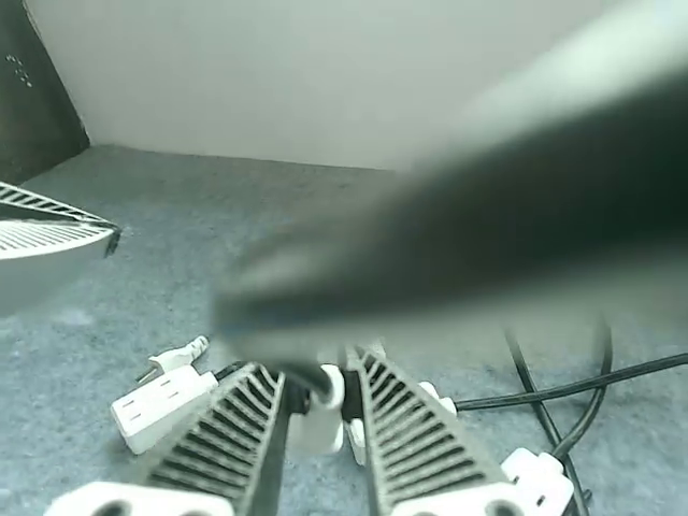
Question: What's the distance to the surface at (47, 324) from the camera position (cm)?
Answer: 37.7 cm

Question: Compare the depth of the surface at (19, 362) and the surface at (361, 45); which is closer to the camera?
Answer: The surface at (19, 362)

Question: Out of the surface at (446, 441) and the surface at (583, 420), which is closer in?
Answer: The surface at (446, 441)

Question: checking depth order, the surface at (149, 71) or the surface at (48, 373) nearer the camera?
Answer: The surface at (48, 373)

